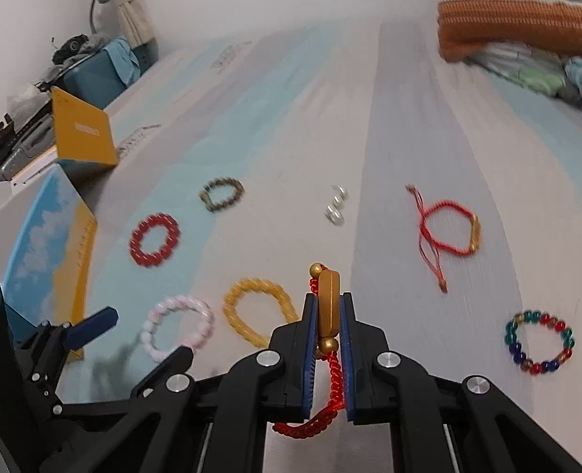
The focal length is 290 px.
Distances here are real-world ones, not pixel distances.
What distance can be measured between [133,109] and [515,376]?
104.7 cm

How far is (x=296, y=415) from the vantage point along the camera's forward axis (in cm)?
6.3

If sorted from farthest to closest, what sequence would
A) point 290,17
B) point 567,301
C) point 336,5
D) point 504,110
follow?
point 290,17, point 336,5, point 504,110, point 567,301

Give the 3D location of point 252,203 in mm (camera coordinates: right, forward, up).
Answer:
(-43, 322, 36)

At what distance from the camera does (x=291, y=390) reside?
2.68 inches

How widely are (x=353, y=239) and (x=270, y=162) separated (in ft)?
0.580

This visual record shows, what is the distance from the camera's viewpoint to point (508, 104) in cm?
41.2

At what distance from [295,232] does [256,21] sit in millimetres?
1138

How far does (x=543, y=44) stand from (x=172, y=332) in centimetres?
87.1

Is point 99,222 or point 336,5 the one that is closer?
point 99,222

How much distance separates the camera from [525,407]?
12.9 centimetres

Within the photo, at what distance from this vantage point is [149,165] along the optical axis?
46.0 centimetres

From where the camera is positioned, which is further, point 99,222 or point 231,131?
point 231,131

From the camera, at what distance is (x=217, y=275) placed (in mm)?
268

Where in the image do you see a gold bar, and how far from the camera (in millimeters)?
[328, 307], 110 millimeters

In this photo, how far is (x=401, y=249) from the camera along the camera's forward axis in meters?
0.241

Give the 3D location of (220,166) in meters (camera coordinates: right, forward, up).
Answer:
(-0.102, 0.398, 0.098)

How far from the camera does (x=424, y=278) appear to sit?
0.218m

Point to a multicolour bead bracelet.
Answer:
(539,341)
